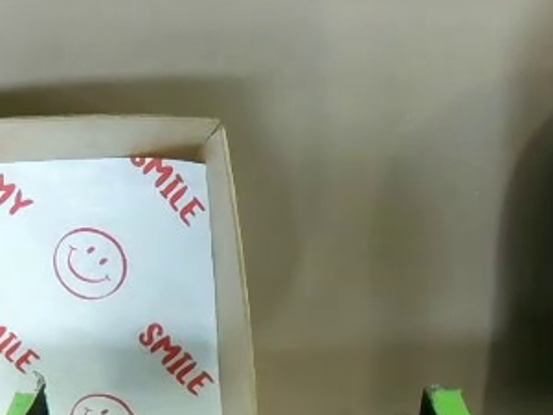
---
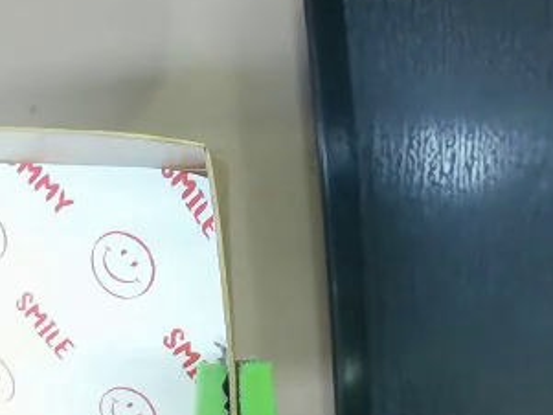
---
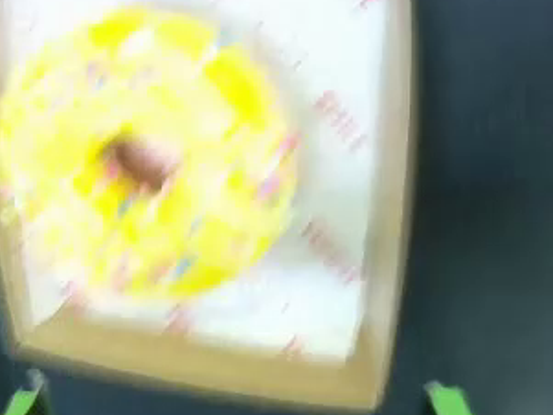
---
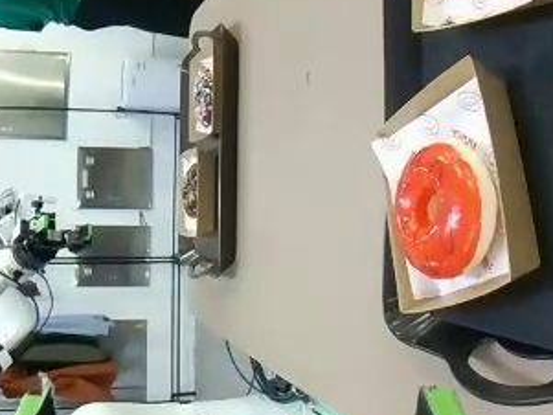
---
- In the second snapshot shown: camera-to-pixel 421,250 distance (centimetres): 32
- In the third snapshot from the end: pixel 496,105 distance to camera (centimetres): 31
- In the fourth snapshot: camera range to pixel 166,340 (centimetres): 442
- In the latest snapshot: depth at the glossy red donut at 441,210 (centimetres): 43
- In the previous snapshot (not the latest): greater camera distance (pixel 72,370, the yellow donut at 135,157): pixel 72,370
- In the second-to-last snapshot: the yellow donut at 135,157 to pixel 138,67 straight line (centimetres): 3
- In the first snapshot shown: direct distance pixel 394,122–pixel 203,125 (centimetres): 4
